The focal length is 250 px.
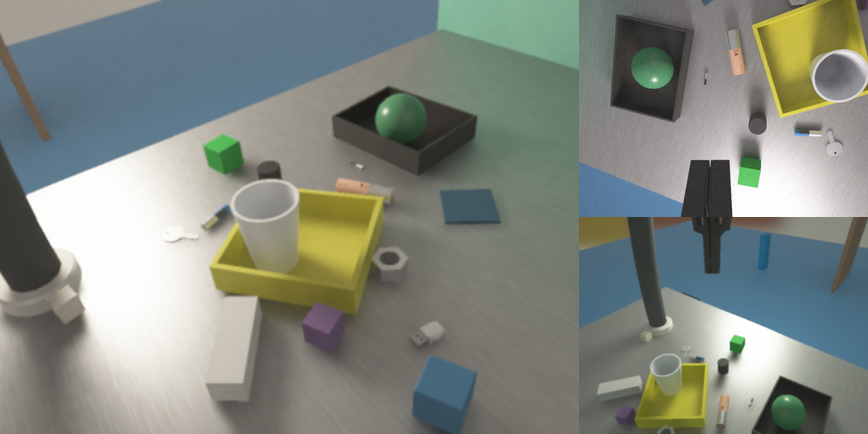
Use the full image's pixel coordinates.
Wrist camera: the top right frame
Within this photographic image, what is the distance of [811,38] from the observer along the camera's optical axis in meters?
0.385

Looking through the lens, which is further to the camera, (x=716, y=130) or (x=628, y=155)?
(x=628, y=155)

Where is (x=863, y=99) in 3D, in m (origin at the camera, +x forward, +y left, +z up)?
(0.402, -0.227, 0.014)

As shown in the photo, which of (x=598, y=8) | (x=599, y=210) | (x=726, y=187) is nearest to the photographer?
(x=726, y=187)

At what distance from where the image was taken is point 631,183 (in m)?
1.596

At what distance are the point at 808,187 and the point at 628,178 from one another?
1.192 feet

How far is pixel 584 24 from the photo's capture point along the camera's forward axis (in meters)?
0.440

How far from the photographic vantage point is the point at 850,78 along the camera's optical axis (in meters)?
0.349

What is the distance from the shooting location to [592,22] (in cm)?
43.6

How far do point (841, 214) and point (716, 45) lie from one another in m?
0.388

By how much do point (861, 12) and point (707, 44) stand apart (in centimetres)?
23.9

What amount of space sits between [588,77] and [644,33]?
0.144m

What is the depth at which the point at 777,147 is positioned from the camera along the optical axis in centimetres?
44.9

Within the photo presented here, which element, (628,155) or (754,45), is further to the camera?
(628,155)

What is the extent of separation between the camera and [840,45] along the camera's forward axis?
0.382 m

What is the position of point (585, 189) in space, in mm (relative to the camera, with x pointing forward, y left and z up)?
(1669, 930, -543)

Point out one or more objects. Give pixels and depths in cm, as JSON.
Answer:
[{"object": "cylinder", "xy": [757, 123], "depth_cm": 40.5}, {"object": "bolt", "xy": [705, 78], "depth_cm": 42.8}, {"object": "cup", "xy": [839, 75], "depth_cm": 38.4}, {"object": "battery", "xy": [735, 52], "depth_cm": 39.2}, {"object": "tray", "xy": [802, 46], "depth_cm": 39.1}, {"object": "ball", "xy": [652, 68], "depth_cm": 37.3}]

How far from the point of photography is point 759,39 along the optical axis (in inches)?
14.49
